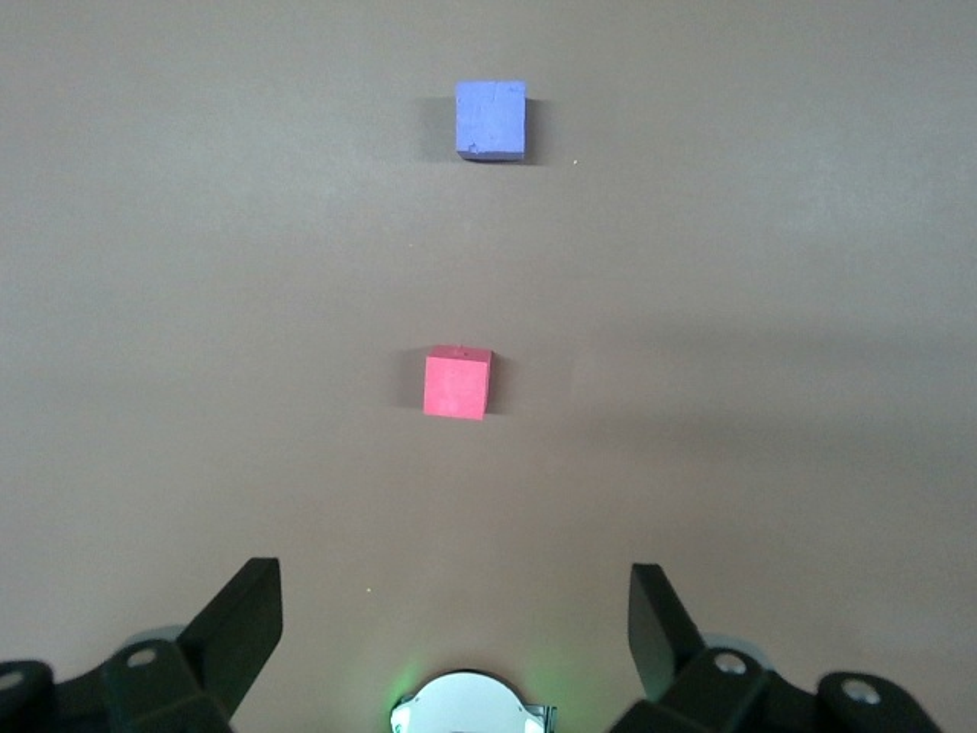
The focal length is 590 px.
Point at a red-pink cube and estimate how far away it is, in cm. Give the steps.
Position in the image: (455, 374)
Edge pixels: (454, 416), (459, 347)
Size in the image = sqrt((459 - 454)**2 + (416 - 347)**2) = 69 px
Actual size ~ 6.9 cm
Distance = focal length * actual size / size in the image = 590 * 6.9 / 69 = 59.0 cm
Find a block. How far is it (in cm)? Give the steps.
Position in the image: (490, 107)
Edge pixels: (457, 120), (524, 120)
Size in the image = 524 - 457 = 67 px
Actual size ~ 5.9 cm
Distance = focal length * actual size / size in the image = 590 * 5.9 / 67 = 52.0 cm
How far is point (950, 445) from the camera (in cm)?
62.8
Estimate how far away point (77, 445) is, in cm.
67.4
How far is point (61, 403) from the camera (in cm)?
66.3
